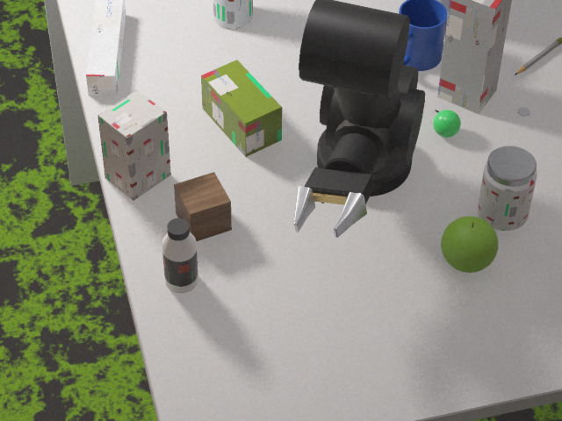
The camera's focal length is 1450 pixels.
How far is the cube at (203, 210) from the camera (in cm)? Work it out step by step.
Physical size ~ 8.8 cm
Edges: (193, 178), (212, 235)
Apparent size = sqrt((212 - 193)**2 + (235 - 178)**2) = 60 px
Distance from the camera = focal length * physical size / apparent size = 1450 * 8.8 / 60 = 212.7 cm
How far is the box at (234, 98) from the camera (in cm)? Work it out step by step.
Physical size ~ 14.9 cm
Edges: (210, 71), (274, 143)
Apparent size = sqrt((274 - 210)**2 + (143 - 71)**2) = 96 px
Distance from the camera = focal length * physical size / apparent size = 1450 * 14.9 / 96 = 225.1 cm
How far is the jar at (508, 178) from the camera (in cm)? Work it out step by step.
Physical size ~ 12.5 cm
Edges: (500, 230), (514, 147)
Apparent size = sqrt((514 - 500)**2 + (230 - 147)**2) = 84 px
Distance from the camera = focal length * physical size / apparent size = 1450 * 12.5 / 84 = 215.8 cm
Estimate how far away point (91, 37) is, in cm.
232.5
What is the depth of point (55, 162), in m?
3.15
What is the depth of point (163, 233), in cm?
211.0
